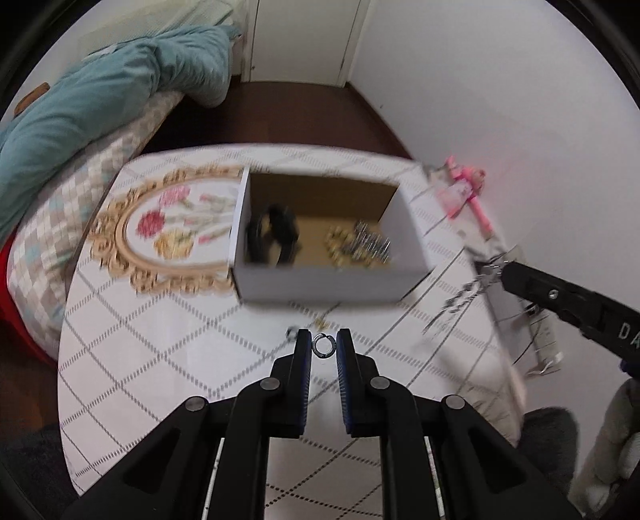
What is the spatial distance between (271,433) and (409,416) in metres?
0.045

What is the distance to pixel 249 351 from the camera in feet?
0.691

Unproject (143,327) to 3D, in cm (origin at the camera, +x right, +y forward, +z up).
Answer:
(-18.0, 19.5, -5.6)

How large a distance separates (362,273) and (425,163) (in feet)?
3.632

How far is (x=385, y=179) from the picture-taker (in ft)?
1.250

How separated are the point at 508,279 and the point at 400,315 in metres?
0.152

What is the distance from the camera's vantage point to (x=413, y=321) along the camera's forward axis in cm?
25.9

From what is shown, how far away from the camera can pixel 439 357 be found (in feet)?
0.793

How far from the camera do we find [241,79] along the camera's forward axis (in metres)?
1.548

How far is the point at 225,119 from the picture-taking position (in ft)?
3.823

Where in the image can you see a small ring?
(321,345)

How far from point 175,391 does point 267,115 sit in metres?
1.521

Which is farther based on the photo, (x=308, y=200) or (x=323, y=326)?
(x=308, y=200)

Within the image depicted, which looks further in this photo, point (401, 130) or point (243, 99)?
point (243, 99)

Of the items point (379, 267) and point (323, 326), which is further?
point (379, 267)

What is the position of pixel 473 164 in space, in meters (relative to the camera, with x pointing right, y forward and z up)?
(0.583, 0.749, 0.414)

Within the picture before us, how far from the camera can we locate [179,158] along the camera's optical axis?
32.2cm

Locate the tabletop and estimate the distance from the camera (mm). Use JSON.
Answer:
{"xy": [160, 360], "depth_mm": 185}

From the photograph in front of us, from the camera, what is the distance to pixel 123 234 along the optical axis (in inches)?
9.39
